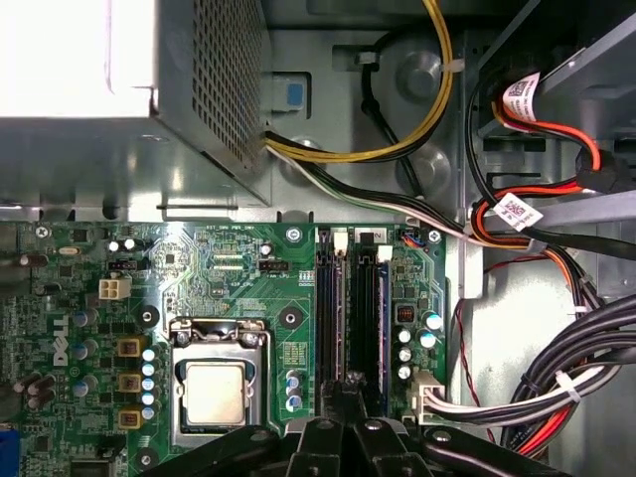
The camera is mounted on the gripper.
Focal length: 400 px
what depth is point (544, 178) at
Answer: 20.9 centimeters.
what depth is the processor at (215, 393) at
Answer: 19.8 centimeters.
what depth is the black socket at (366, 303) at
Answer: 18.8 centimeters.
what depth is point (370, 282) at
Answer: 18.8 centimeters.
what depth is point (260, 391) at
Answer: 19.9 centimeters.
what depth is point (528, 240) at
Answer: 18.0 centimeters.
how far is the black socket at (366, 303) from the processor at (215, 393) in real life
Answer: 8.9 centimeters.
